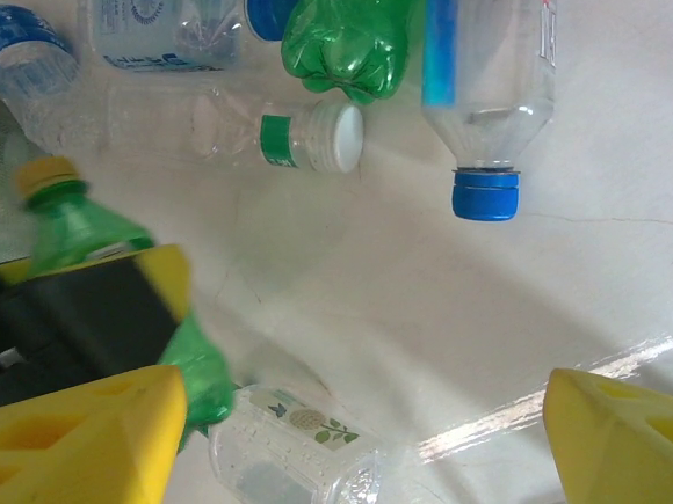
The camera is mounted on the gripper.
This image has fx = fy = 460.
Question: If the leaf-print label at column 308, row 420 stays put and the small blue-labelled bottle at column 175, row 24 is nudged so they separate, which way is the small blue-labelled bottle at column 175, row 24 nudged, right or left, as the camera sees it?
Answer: left

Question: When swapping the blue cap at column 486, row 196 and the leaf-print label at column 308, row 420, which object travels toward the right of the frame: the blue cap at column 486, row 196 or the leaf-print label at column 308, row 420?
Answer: the leaf-print label

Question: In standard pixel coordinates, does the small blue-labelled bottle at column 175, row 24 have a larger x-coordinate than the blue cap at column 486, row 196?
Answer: no

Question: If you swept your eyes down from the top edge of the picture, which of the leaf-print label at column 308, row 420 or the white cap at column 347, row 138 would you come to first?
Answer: the white cap

